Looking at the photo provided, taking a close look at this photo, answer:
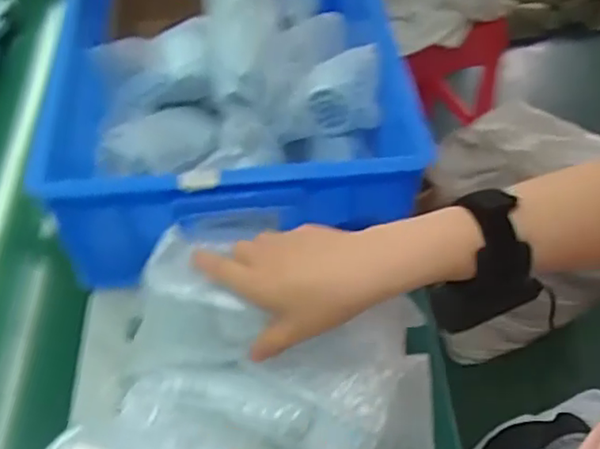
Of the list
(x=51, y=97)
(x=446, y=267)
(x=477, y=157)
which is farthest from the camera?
(x=477, y=157)

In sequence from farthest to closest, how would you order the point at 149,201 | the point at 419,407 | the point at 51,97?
the point at 51,97 → the point at 149,201 → the point at 419,407

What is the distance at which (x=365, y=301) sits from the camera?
1.255 feet

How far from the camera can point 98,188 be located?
0.49 meters

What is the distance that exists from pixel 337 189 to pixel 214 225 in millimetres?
115

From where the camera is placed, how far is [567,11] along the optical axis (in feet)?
7.13

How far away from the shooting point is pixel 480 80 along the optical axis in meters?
1.66

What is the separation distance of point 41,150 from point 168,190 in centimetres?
27.3

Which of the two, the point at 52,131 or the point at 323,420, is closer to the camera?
the point at 323,420

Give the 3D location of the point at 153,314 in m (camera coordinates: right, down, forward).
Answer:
(-0.109, 0.066, 0.461)

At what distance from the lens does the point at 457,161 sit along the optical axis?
119.8 centimetres

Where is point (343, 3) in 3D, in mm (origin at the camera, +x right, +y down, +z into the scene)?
(58, -294, 804)

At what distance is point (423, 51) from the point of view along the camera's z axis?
1265 mm

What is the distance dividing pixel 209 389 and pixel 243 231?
17.6 centimetres

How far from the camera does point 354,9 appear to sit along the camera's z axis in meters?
0.80

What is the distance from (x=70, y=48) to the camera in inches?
25.55

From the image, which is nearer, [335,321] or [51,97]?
[335,321]

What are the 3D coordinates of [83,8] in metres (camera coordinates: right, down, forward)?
(-0.228, -0.228, 0.641)

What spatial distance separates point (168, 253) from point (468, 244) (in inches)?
8.37

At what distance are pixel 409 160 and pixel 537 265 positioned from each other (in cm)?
16.8

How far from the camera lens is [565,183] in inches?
14.59

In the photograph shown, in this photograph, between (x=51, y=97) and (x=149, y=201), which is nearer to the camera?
(x=149, y=201)

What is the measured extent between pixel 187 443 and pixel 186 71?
0.40 meters
